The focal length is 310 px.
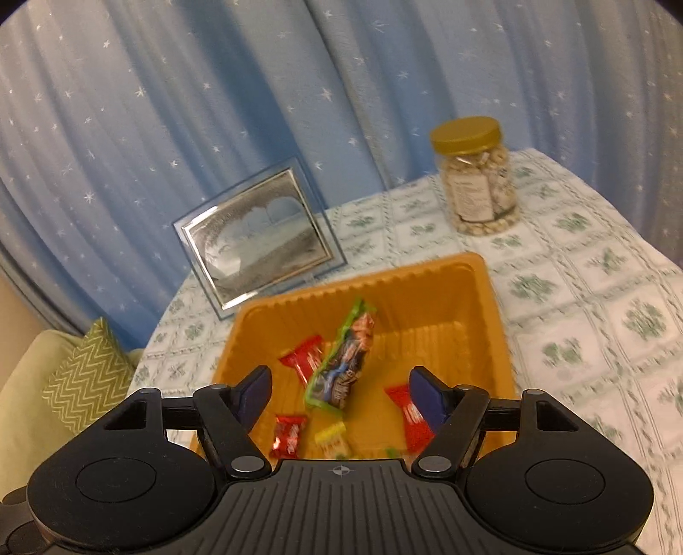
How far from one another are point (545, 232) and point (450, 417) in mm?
371

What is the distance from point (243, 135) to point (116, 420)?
2.188 ft

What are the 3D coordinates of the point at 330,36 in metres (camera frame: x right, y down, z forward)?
(-0.019, -0.457, 0.428)

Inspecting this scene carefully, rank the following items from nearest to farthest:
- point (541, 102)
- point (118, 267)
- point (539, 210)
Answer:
point (539, 210) < point (541, 102) < point (118, 267)

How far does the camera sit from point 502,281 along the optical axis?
32.2 centimetres

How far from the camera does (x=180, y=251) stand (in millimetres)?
789

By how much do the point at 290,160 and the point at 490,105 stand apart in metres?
0.415

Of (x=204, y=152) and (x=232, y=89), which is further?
(x=204, y=152)

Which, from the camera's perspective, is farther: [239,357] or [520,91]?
[520,91]

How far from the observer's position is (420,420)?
0.753 ft

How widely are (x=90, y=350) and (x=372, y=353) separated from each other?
0.909 m

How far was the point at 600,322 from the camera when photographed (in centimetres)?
22.9

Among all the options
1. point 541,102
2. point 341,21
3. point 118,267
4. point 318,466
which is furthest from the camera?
point 118,267

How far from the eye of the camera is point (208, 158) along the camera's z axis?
61.4 centimetres

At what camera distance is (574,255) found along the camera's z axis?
0.967 feet

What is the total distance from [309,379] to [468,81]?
58.7cm

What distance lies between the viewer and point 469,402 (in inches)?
3.21

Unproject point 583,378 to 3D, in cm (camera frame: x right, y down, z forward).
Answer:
(20.6, 7.1, 20.8)

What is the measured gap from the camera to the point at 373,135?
0.560 m

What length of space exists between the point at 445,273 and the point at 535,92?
583 millimetres

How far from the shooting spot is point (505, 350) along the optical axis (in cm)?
19.9

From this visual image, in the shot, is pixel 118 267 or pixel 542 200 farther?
pixel 118 267

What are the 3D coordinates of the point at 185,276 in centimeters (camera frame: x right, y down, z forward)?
(-45.1, -5.5, 84.6)
